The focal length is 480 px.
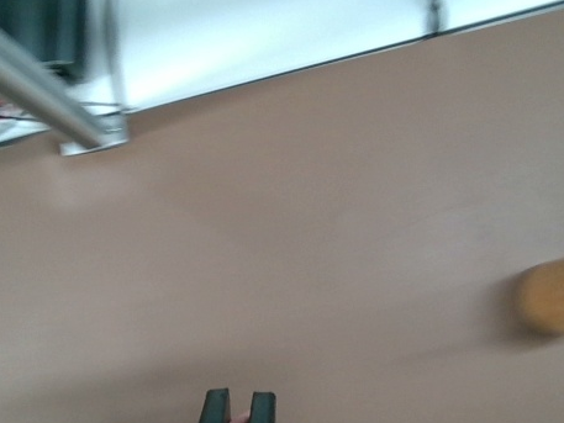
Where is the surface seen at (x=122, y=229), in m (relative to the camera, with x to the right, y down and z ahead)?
(-0.204, 0.024, 0.608)

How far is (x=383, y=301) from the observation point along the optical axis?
0.560 meters

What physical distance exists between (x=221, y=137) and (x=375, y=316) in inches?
11.52

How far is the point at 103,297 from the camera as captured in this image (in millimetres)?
596

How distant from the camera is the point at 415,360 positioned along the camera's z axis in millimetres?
546

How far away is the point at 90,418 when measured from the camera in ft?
1.876

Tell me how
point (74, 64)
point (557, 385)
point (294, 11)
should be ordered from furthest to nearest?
point (294, 11)
point (74, 64)
point (557, 385)

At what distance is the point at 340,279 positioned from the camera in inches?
22.44

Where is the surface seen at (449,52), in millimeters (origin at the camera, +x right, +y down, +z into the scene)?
(206, -195, 602)

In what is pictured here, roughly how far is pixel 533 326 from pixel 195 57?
1.731ft

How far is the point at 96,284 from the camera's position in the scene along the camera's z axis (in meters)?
0.600

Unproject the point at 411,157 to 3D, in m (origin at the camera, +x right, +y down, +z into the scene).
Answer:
(0.156, -0.065, 0.586)

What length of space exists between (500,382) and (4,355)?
2.008ft

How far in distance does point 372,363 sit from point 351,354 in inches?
1.03

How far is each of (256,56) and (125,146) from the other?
0.675 ft

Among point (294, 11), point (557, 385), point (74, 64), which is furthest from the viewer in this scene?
point (294, 11)

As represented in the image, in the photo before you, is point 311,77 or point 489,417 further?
point 311,77

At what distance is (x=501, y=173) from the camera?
57.2cm

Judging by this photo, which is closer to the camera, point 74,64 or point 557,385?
point 557,385

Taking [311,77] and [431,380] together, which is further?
[311,77]

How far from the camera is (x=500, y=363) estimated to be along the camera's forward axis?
53.6cm

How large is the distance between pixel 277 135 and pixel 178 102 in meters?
0.138

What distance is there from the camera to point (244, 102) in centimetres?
61.9
